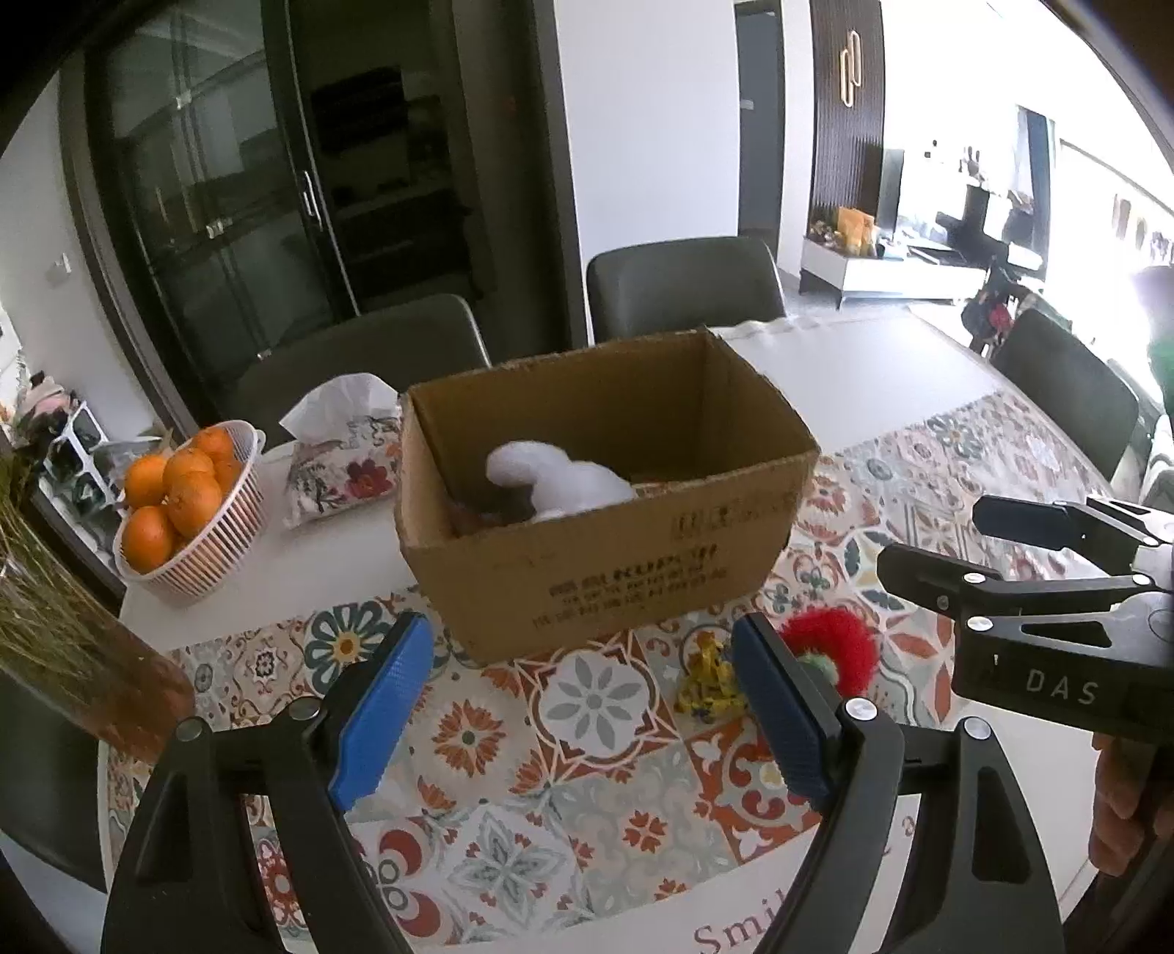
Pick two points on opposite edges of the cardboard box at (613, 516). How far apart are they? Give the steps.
Actual size: about 20.0 cm
Edges: (575, 351), (639, 624)
Apparent size = sqrt((639 - 575)^2 + (624 - 351)^2) = 280 px
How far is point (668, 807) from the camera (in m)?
0.236
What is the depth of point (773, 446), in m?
0.277
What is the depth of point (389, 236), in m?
1.278
